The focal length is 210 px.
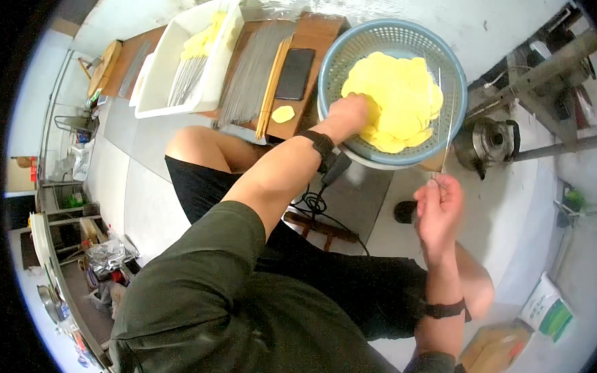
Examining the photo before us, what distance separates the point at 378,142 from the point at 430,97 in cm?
17.9

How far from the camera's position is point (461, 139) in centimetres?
56.5

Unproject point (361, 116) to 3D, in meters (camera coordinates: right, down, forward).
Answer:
(0.124, -0.142, 0.387)

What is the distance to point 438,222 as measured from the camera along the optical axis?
24.8 centimetres

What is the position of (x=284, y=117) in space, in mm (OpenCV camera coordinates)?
(-38, -171, 495)

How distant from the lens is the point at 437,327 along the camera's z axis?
229 mm

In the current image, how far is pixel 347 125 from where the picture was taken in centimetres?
36.7

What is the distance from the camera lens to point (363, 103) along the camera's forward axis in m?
0.402

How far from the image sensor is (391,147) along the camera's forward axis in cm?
44.6

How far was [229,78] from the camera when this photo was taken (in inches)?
21.07

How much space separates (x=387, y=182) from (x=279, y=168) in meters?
0.566

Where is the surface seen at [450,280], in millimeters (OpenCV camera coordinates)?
(231, 149, 234)

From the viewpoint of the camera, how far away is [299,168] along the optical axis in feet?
1.006

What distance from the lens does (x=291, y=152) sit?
30.0 centimetres
